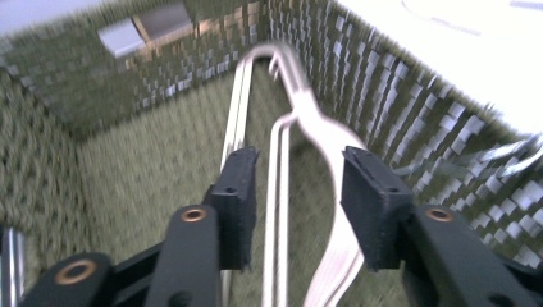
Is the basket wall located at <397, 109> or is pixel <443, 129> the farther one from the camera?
The basket wall located at <397, 109>.
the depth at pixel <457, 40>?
About 13.2 inches.
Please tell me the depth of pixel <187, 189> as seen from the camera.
About 10.3 inches.
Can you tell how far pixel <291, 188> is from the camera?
About 9.8 inches.
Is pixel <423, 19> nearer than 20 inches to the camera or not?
Yes.
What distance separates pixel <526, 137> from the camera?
About 4.9 inches.
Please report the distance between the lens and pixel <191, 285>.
About 2.0 inches.
